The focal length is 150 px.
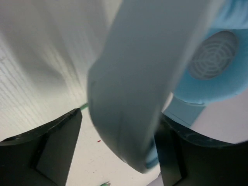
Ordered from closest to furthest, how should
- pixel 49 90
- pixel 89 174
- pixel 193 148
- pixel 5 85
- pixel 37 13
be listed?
pixel 193 148 < pixel 37 13 < pixel 5 85 < pixel 49 90 < pixel 89 174

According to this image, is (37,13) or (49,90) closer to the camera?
(37,13)

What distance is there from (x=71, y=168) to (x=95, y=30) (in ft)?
0.849

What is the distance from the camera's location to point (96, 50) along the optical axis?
0.149 m

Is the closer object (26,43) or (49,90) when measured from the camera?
(26,43)

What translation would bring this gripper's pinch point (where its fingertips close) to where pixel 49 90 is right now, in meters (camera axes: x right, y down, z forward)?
(-0.066, -0.020, 0.003)

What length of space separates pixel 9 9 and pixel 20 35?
0.055ft

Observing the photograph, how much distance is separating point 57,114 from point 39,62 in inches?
2.80

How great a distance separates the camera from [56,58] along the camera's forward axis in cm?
13.4

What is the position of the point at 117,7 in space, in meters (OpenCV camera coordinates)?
(-0.003, -0.075, 0.131)

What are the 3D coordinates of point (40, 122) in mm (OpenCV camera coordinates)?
(-92, 33, 172)

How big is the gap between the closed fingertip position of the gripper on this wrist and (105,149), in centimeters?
18.3

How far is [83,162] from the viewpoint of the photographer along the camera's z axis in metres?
0.295

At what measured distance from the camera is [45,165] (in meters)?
0.085

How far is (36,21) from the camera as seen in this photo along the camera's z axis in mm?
109

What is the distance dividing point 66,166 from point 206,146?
0.102 meters

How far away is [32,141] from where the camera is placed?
7.3cm

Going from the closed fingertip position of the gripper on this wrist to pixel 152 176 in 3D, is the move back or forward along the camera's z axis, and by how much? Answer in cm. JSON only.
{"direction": "forward", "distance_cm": 63.2}

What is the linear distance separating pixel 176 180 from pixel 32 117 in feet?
0.494

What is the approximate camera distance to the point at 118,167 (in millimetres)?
418

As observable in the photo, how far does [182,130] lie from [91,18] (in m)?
0.111

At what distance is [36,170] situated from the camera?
7.5cm

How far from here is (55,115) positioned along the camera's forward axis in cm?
17.7

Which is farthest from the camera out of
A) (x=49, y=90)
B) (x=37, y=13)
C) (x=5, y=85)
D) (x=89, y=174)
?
(x=89, y=174)

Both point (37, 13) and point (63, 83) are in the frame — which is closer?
point (37, 13)

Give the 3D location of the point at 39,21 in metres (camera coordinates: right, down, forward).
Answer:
(-0.060, -0.053, 0.110)

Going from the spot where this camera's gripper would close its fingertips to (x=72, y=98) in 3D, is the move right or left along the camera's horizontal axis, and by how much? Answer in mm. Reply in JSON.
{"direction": "left", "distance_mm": 50}
